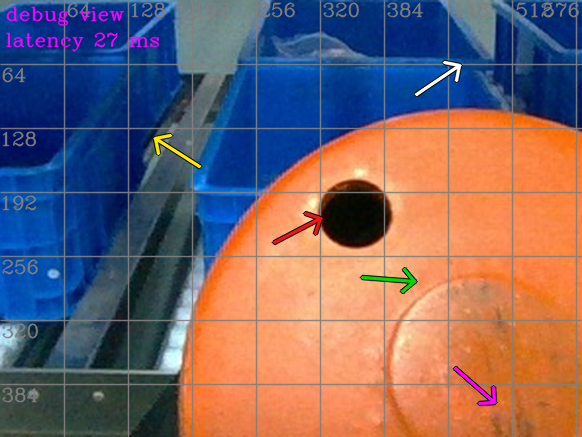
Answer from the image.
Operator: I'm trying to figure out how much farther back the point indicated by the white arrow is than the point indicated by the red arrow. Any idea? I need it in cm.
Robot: approx. 95.1 centimetres
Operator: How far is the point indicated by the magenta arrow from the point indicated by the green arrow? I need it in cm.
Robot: approx. 1.4 centimetres
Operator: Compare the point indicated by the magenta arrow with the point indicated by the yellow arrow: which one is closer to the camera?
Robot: the point indicated by the magenta arrow
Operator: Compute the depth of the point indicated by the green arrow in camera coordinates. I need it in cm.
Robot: approx. 7.6 centimetres
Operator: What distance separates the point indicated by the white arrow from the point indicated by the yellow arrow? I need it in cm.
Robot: approx. 50.1 centimetres
